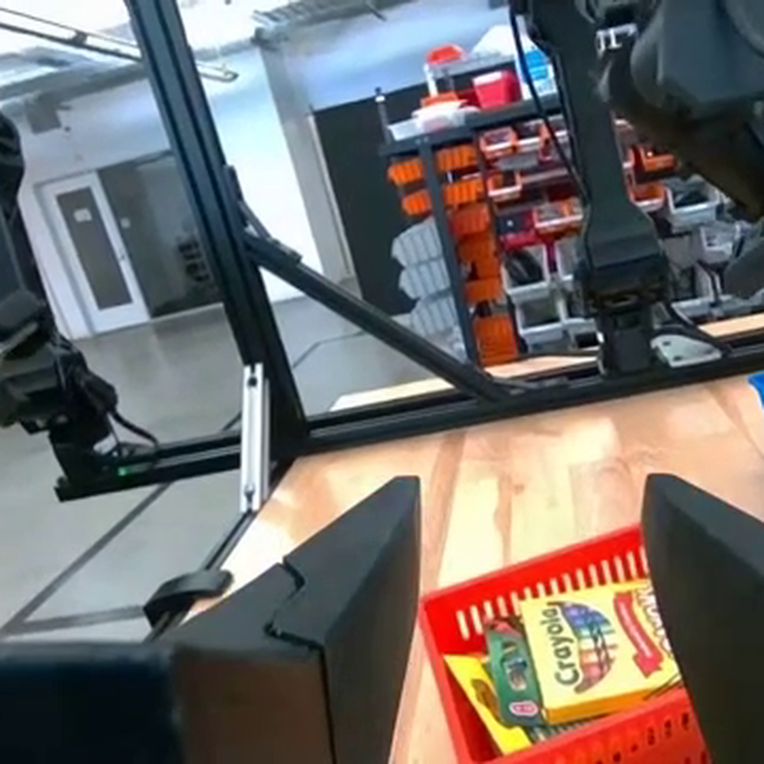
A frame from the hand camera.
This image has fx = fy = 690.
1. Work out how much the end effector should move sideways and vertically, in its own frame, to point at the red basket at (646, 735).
Right: 56 mm and down: 152 mm.
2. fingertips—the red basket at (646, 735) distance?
186 mm.
